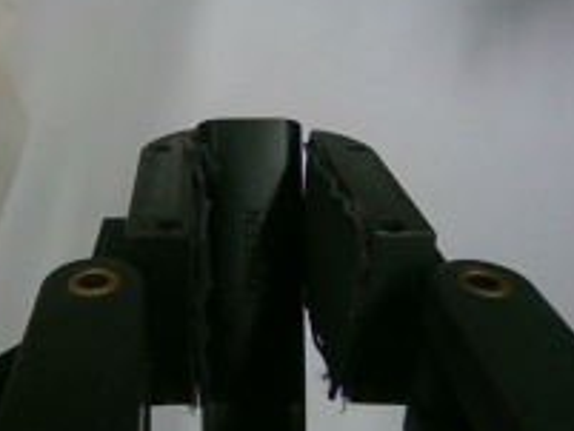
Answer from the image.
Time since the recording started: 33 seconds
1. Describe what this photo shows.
A dark gripper has its jaws on either side of a smooth, black, upright object. The background is pale, plain and out of focus.
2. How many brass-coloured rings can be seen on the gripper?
There are two brass-coloured rings.
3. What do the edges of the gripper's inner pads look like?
The edges of the pads look ragged and frayed.
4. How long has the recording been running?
33 seconds
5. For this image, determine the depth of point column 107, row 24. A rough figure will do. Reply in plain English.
Roughly 27 cm.
